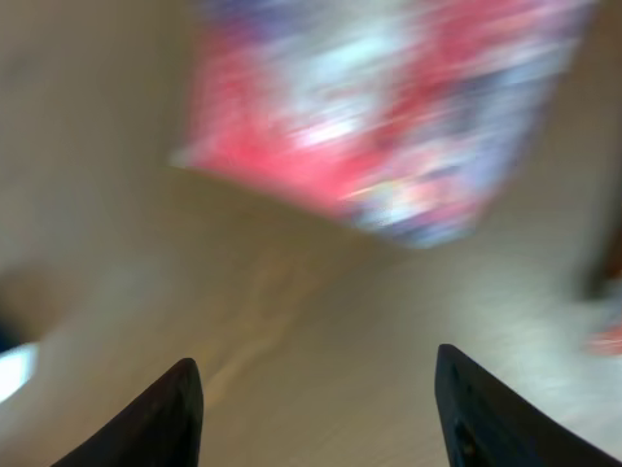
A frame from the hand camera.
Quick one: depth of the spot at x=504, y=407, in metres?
Estimated at 0.066 metres.
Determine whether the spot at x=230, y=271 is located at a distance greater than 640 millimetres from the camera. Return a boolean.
false
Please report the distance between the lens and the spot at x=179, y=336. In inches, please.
Maybe 12.4 inches.
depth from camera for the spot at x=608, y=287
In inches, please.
The depth is 7.1 inches.
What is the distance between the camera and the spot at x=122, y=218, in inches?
About 11.6 inches from the camera.
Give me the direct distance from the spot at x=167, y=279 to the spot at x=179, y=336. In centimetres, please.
Roughly 4.9 centimetres in a straight line.
